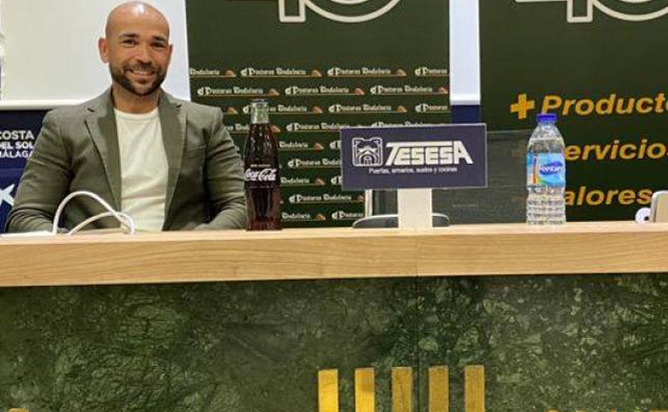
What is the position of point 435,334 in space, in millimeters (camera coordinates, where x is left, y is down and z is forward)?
(-150, 188, 1292)

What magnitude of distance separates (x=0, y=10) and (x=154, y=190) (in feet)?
4.99

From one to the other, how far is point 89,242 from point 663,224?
33.5 inches

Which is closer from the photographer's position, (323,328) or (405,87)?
(323,328)

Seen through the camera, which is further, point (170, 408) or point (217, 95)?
point (217, 95)

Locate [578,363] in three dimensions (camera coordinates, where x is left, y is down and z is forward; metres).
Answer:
(-0.36, 0.23, 1.28)

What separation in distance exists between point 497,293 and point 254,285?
0.35m

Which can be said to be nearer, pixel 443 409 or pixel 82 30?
pixel 443 409

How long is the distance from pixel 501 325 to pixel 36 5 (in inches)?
119

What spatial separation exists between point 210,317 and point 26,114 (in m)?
2.80

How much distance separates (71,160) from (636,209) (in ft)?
5.70

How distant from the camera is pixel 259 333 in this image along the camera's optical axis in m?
1.30

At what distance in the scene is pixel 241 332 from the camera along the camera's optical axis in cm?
131

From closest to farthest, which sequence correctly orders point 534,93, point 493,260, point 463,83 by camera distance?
point 493,260 < point 534,93 < point 463,83

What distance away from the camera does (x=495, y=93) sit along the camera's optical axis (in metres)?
2.70

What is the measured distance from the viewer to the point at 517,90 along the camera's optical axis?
8.86 feet

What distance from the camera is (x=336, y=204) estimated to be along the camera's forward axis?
3.08 meters

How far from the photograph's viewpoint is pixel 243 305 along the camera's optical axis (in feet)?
4.27

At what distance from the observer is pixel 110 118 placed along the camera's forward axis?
8.87ft

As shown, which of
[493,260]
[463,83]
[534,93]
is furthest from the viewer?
[463,83]

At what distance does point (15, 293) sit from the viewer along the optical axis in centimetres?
132

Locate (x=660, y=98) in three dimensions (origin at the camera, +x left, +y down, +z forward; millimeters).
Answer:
(-1021, -336, 2676)

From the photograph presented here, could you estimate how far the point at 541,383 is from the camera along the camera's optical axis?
1.28m
